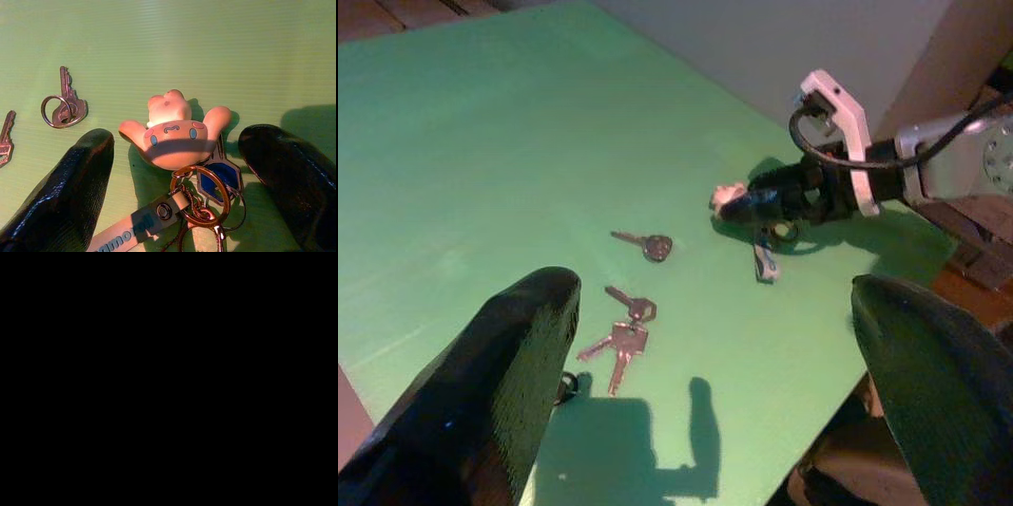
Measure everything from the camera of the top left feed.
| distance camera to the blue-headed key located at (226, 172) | 100 millimeters |
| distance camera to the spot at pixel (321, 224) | 60 millimeters |
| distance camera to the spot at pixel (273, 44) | 117 millimeters |
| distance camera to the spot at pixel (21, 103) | 161 millimeters |
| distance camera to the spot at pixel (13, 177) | 141 millimeters |
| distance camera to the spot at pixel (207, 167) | 101 millimeters |
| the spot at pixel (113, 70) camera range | 145 millimeters |
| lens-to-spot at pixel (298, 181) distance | 69 millimeters |
